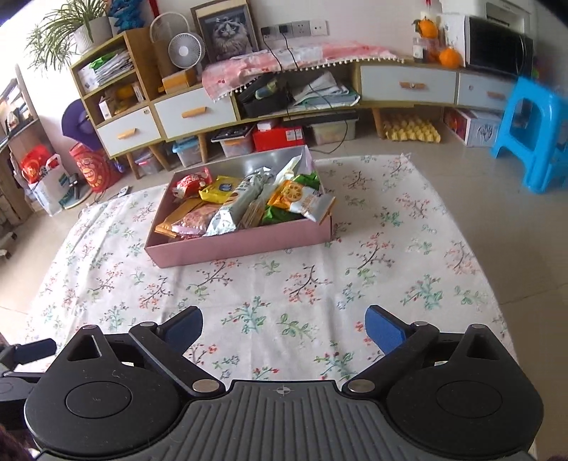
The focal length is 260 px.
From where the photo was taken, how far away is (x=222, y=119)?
3.482 feet

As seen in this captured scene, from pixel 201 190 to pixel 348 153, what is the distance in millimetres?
848

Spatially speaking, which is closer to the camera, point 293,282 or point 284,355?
point 284,355

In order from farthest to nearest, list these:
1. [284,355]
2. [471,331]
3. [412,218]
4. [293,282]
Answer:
[412,218]
[293,282]
[284,355]
[471,331]

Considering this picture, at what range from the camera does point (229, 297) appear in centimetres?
30.7

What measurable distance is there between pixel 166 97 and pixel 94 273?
93.7 centimetres

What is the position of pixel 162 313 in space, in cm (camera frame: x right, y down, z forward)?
(-15.4, 8.6, 30.1)

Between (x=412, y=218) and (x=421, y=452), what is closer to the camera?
(x=421, y=452)

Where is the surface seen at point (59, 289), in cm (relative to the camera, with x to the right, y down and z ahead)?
(-42.7, 8.4, 36.2)

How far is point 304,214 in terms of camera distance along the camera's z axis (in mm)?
308

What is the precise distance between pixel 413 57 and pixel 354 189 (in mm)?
939

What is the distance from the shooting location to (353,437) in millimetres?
40

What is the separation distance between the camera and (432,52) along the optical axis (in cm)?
80.1

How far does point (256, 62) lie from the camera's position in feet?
2.964

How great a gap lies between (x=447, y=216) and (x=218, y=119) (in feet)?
3.410

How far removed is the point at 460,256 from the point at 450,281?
0.043 meters

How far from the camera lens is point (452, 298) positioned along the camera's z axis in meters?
0.248

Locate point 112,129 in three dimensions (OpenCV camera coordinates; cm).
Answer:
(-87.4, -59.0, 104.3)

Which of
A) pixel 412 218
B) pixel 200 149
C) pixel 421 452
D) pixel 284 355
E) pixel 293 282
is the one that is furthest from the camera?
pixel 200 149

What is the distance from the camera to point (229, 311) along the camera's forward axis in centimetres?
29.4

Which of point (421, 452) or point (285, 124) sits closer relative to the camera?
point (421, 452)

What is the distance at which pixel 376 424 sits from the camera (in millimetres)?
43

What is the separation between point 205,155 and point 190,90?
0.355 m
